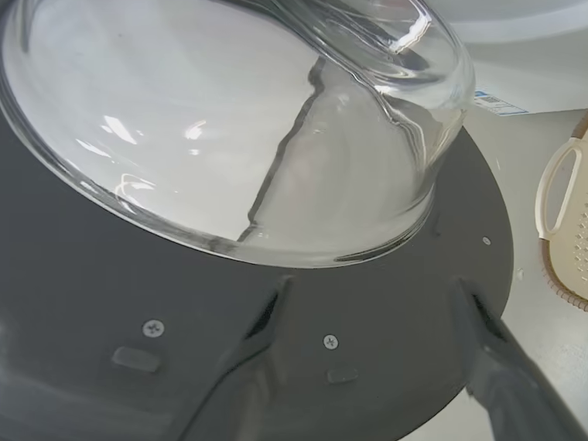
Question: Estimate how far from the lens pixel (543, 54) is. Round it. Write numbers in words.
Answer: Thirty-eight centimetres

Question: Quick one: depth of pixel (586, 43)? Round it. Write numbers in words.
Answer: Thirty-three centimetres

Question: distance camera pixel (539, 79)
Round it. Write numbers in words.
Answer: Forty-five centimetres

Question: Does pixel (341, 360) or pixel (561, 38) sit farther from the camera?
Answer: Pixel (561, 38)

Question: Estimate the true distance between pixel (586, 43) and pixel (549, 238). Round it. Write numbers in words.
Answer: Twenty centimetres

